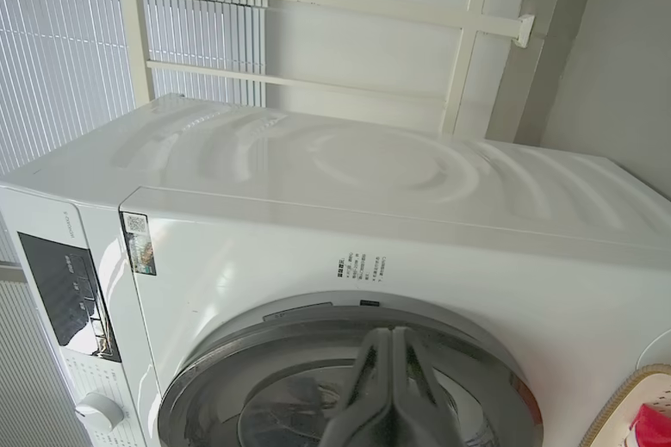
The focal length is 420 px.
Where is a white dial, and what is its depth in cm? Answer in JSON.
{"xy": [98, 411], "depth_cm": 47.9}
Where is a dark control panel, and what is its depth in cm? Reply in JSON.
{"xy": [65, 294], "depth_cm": 42.2}
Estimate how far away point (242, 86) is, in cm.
108.4
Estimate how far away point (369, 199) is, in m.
0.45
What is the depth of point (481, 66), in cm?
110.7
